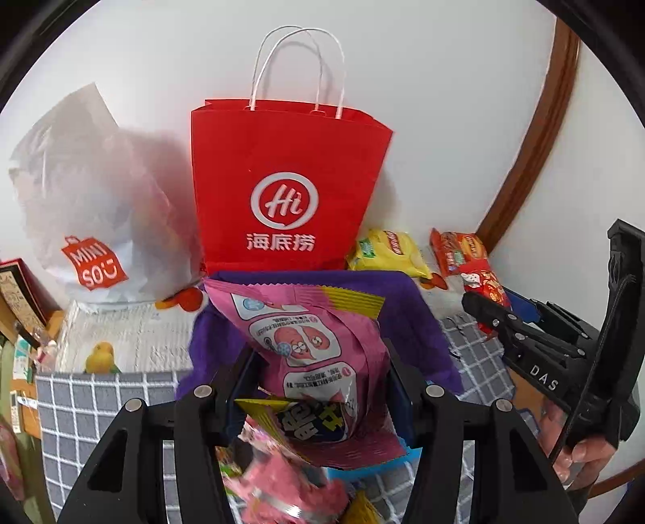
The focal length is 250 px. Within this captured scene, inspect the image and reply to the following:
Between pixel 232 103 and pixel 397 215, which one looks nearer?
pixel 232 103

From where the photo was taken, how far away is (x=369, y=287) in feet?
1.364

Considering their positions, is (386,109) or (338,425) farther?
(386,109)

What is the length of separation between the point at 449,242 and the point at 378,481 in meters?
0.511

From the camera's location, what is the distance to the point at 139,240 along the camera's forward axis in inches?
9.38

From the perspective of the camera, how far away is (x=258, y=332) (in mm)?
91

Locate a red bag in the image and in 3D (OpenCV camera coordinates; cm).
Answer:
(290, 186), at (-3.3, -11.4, 28.3)

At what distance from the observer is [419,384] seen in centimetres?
7.8

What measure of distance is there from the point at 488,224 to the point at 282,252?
0.577 metres

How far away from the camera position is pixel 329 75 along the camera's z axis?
0.264 meters

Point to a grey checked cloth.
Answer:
[92, 407]

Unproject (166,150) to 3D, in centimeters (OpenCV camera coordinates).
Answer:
(-22.4, -19.3, 28.0)

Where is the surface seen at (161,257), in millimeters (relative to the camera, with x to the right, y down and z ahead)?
(-211, -31, 286)

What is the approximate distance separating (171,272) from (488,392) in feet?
1.768

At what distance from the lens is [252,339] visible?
9.2 centimetres

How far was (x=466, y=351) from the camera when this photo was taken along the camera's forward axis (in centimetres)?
36.8

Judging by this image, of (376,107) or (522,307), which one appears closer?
(522,307)

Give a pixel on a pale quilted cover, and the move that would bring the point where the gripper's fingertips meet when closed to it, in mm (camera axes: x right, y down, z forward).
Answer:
(132,334), offset (-271, 45, 152)

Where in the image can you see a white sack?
(100, 201)

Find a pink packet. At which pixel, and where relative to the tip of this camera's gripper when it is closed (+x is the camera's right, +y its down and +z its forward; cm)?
[322,351], offset (0.2, -1.0, -4.6)

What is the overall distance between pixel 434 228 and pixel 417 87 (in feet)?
1.153

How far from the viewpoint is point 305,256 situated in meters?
0.373
